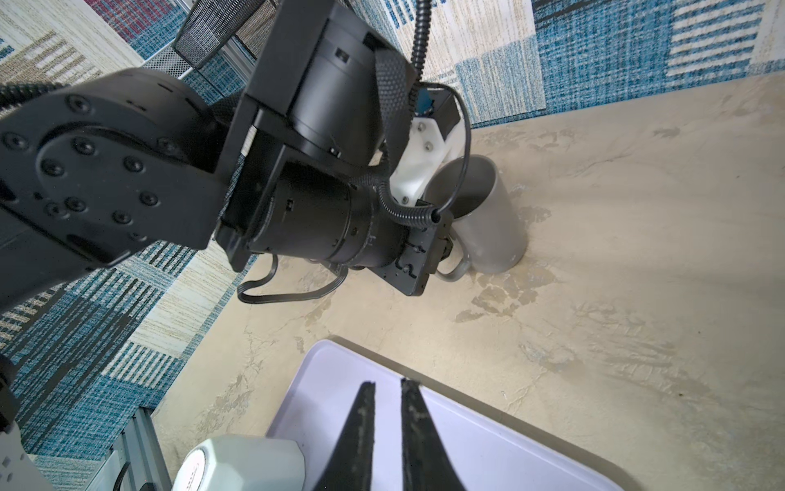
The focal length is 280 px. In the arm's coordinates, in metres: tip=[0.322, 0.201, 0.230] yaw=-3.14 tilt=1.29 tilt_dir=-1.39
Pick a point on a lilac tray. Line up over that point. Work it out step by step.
Lilac tray: pixel (489, 446)
Going straight down, the gripper lands at: (517, 474)
Offset right in the image ~ -0.018 m
Offset up in the image ~ 0.019 m
Image right, in the arm's axes = (cos(yaw), sin(yaw)) = (cos(-3.14), sin(-3.14)) = (-1.000, -0.002)
Image up, in the arm's axes = (-sin(yaw), cos(yaw)) = (0.002, -1.000)
Move = offset right * image right + offset up * image up = -0.018 * (-1.000, -0.002) + 0.019 * (0.002, -1.000) = (0.018, -0.019) m
Goal = tip + move = (0.322, 0.201) + (0.018, -0.019) = (0.340, 0.182) m
Distance to move = sqrt(0.018**2 + (-0.019)**2) = 0.026 m
Lined up before moving (within 0.02 m)? 0.026 >= 0.02, so no
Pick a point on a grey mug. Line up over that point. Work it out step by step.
Grey mug: pixel (493, 221)
Going straight down, the gripper lands at: (517, 474)
Offset right in the image ~ 0.051 m, after correcting for the viewing angle (in raw pixels, the point is left of the landing spot)
Offset up in the image ~ 0.168 m
Image right, in the arm's axes = (cos(yaw), sin(yaw)) = (cos(-3.14), sin(-3.14)) = (-1.000, -0.002)
Image up, in the arm's axes = (-sin(yaw), cos(yaw)) = (0.002, -1.000)
Move = offset right * image right + offset up * image up = 0.051 * (-1.000, -0.002) + 0.168 * (0.002, -1.000) = (-0.051, -0.168) m
Goal = tip + move = (0.322, 0.201) + (-0.051, -0.168) = (0.271, 0.033) m
Distance to move = sqrt((-0.051)**2 + (-0.168)**2) = 0.176 m
Lined up before moving (within 0.02 m)? 0.176 >= 0.02, so no
